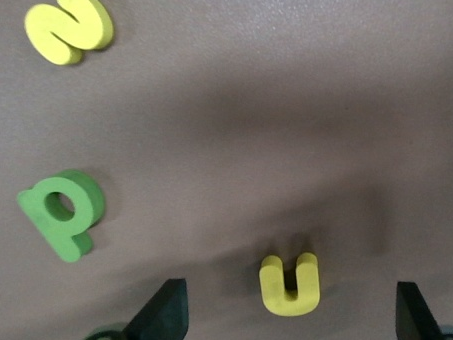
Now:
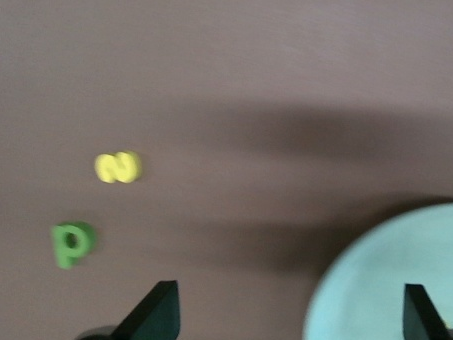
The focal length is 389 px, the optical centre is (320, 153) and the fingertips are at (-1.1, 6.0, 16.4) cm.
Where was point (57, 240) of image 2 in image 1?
[39, 213]
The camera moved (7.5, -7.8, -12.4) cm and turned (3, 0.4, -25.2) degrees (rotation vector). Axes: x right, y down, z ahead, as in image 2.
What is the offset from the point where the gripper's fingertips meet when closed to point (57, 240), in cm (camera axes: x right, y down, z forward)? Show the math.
Match in image 1: (39, 213)
Lens distortion: small
Without the rotation = (39, 213) rotated by (-3, -0.4, 25.2) degrees = (31, 106)
Disparity in y = 106 - 240 = -134 px
Pixels from centre = 106 - 153 = -47 px
Depth = (focal length * move down - pixels from centre * move ahead) / disparity = (389 * (-7.8) - (-47) * (-12.4)) / (-134) = (-3034.2 - 582.8) / (-134) = -3617 / (-134) = 27.0 cm
Right of the camera: about -18.6 cm
Down from the camera: about 6.1 cm
From the fingertips = (right, down, depth) - fingertips = (-18.6, 6.1, 27.0) - (-1.1, 6.0, 16.4) = (-17.5, 0.1, 10.6) cm
Would closing now pinch that exact spot? no
